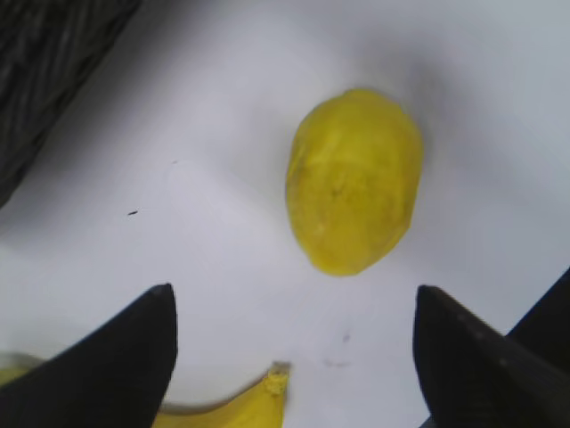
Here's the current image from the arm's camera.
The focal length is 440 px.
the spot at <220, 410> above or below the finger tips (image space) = below
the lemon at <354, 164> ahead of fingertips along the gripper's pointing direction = 48 millimeters
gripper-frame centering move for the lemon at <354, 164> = right 22 millimeters, up 29 millimeters
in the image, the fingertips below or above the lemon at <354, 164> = below
